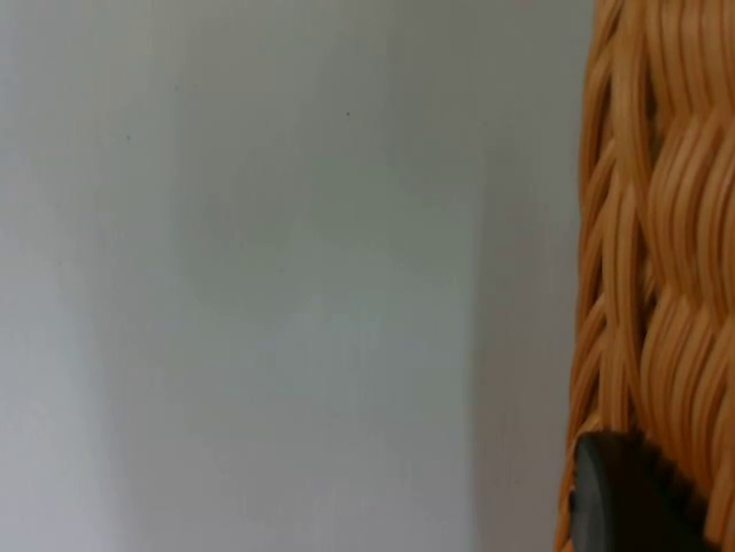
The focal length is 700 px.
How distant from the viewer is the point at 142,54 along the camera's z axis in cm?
16.9

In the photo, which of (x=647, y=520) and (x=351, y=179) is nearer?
(x=647, y=520)

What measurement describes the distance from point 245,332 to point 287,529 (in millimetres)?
67

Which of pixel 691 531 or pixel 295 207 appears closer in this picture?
pixel 691 531

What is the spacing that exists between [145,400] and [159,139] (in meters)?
0.07

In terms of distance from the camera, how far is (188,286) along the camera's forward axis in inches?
7.38

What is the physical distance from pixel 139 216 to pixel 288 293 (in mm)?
46

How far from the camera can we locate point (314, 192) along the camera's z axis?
0.645ft

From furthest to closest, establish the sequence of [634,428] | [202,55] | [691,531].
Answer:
[202,55]
[634,428]
[691,531]

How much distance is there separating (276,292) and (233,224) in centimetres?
2.3

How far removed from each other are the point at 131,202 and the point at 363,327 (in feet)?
0.25

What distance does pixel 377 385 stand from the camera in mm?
222

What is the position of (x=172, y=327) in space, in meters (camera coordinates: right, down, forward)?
(-0.053, 0.010, 0.188)

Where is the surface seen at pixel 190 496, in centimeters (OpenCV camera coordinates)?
(-5.2, 5.9, 20.3)

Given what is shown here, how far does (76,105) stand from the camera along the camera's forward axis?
0.542 ft

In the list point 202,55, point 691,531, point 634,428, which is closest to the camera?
point 691,531

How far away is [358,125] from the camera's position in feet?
0.65

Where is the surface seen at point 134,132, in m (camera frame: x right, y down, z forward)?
(-0.058, -0.038, 0.172)

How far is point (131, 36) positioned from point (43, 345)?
78 mm

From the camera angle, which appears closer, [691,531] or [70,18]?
[691,531]

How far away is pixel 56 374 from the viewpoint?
178mm

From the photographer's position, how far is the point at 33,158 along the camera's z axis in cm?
16.4

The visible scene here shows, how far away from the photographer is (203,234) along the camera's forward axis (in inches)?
7.31
